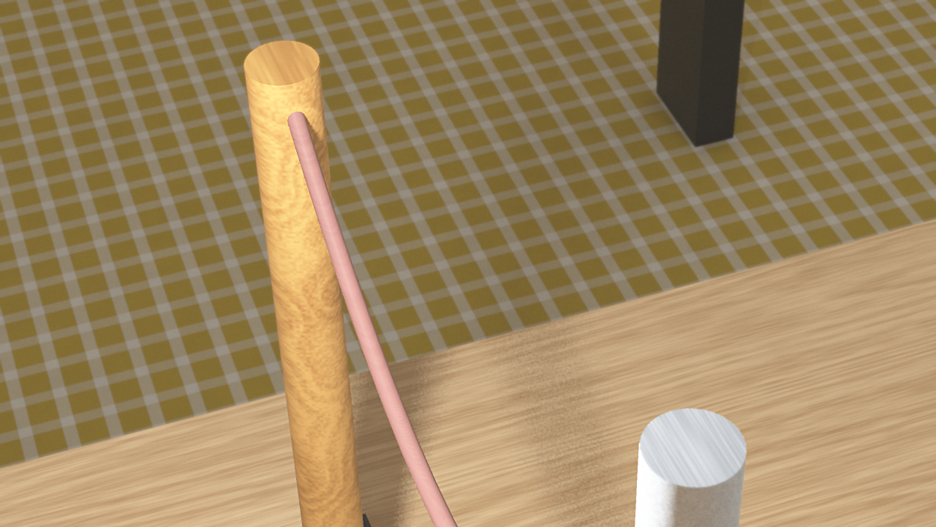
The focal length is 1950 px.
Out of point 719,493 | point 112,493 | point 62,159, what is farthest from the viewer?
point 62,159

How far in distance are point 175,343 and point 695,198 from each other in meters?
0.573

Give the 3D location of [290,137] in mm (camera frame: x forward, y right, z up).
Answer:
(579, -53, 37)

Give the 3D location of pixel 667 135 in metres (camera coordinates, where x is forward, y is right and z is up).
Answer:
(2.171, 0.221, 0.142)

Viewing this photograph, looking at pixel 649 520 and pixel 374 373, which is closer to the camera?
pixel 649 520

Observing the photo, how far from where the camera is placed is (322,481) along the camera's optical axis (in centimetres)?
68.1

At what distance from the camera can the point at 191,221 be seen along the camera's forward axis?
208.3cm

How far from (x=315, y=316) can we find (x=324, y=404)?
41mm

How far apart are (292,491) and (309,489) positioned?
145 millimetres

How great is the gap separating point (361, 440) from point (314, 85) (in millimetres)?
306

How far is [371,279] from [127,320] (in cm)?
25.1

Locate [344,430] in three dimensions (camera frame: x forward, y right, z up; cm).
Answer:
(67.0, -4.2, -5.7)

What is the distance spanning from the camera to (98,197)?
6.946 ft

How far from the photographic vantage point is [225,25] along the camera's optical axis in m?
2.350

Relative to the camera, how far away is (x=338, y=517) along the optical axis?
2.280 ft

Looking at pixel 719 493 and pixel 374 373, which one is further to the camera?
pixel 374 373

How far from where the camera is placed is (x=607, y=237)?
2047mm

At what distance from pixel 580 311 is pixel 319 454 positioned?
4.277ft

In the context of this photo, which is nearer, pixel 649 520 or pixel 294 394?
pixel 649 520

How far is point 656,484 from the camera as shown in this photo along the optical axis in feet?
1.041

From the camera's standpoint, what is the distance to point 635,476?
83.0cm

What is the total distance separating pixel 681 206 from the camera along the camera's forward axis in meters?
2.081

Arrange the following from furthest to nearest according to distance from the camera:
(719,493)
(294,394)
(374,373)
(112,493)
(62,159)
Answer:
1. (62,159)
2. (112,493)
3. (294,394)
4. (374,373)
5. (719,493)
